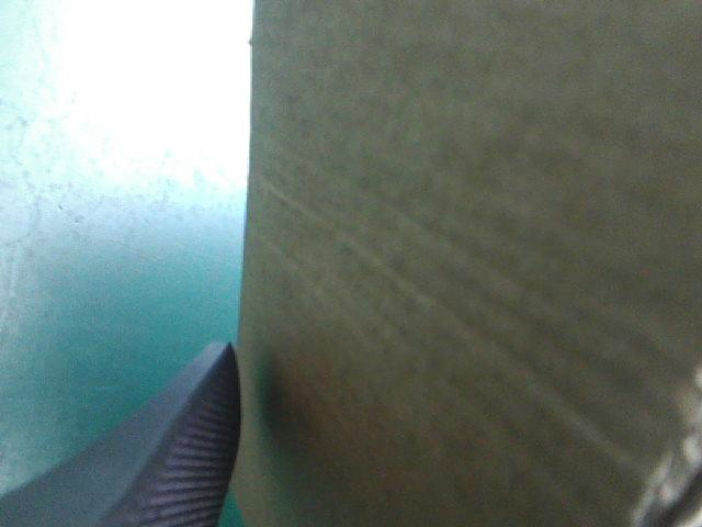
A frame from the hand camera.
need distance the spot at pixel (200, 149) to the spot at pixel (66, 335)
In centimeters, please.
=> 13.0 cm
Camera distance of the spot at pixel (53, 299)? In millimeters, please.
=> 273 mm
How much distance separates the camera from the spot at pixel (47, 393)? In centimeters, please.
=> 26.4 cm
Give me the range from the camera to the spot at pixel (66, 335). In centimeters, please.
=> 27.3 cm
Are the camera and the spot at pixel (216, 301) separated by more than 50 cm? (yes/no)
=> no
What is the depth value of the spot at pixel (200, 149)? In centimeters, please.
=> 33.5 cm
